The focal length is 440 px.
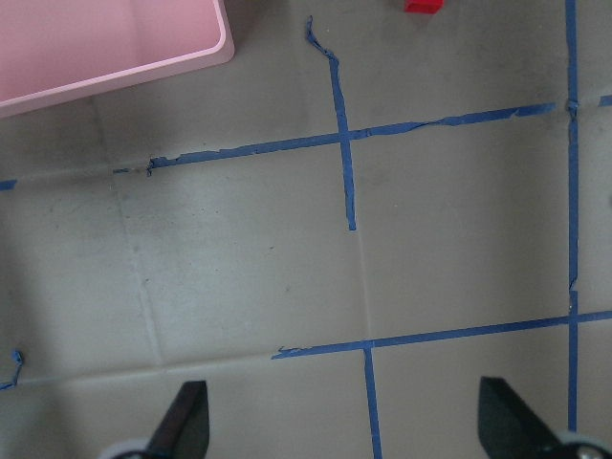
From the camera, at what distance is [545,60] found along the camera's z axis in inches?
17.67

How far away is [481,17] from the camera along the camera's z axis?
1.446 feet

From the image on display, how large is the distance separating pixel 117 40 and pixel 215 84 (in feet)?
0.348

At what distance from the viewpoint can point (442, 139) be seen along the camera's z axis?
1.534 ft

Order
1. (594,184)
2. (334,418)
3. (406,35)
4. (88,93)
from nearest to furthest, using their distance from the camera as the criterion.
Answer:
(88,93) < (406,35) < (594,184) < (334,418)

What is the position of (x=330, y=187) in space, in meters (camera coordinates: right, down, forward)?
(0.024, -0.045, 0.480)

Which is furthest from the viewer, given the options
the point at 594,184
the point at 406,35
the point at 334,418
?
the point at 334,418

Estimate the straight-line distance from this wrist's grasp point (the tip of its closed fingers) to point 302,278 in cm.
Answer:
34.4

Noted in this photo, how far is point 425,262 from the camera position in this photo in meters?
0.497

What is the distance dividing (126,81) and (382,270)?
321mm

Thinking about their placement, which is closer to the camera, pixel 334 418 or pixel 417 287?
pixel 417 287

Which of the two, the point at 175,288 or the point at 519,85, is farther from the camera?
the point at 175,288

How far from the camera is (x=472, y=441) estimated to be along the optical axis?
0.547 metres

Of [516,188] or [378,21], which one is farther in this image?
[516,188]

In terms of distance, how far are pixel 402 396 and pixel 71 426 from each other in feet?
1.345

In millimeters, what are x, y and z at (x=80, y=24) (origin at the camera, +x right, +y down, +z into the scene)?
(-228, -206, 444)

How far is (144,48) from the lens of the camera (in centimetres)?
44.8

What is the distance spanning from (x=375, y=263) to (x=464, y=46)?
0.795 ft

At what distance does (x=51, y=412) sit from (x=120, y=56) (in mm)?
432

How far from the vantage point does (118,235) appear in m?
0.495

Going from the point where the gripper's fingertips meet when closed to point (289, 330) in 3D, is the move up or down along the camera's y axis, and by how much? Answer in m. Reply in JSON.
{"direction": "down", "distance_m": 0.060}

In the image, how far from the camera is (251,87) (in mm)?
458

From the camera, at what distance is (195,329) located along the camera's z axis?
0.519 meters

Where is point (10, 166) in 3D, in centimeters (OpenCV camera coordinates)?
(-32.2, -6.8, 47.9)

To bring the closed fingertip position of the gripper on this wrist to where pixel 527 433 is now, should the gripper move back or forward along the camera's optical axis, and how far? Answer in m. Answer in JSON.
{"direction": "back", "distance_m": 0.048}

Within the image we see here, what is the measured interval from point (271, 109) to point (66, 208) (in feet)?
0.823

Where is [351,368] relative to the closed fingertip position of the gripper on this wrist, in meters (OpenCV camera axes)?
(0.040, 0.107, 0.367)
